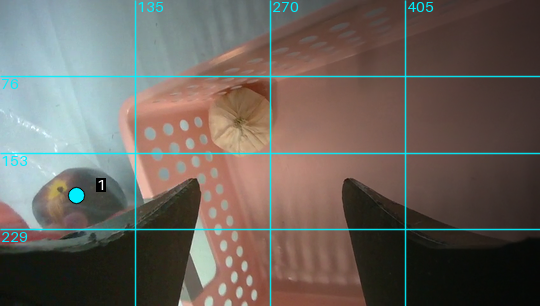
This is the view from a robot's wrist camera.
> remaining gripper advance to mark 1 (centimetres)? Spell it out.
Five centimetres.
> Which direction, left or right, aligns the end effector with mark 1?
Left.
